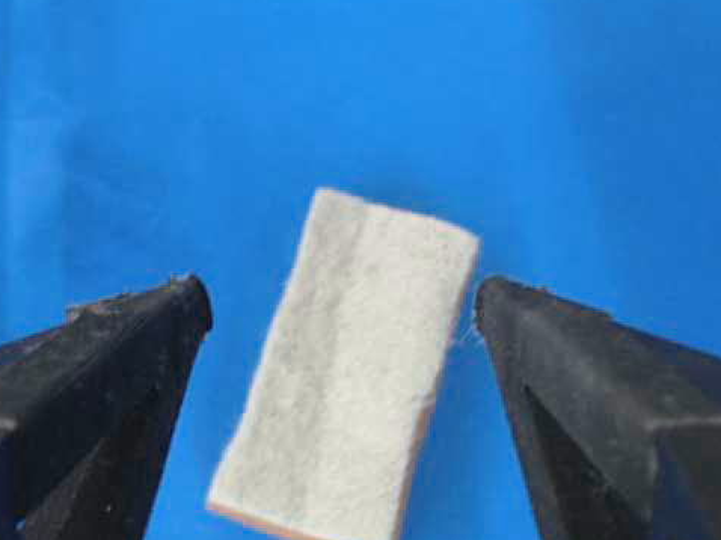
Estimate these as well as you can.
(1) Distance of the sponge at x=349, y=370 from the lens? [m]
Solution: The sponge at x=349, y=370 sits about 0.303m away.
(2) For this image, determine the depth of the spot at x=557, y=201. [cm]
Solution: I'd say 34.8cm.
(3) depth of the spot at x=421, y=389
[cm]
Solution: The camera is 29.9cm from the spot at x=421, y=389.
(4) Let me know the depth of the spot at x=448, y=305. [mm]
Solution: That's 310mm.
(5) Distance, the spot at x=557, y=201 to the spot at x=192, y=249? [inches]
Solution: I'd say 5.1in.
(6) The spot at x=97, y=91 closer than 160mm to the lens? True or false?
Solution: false
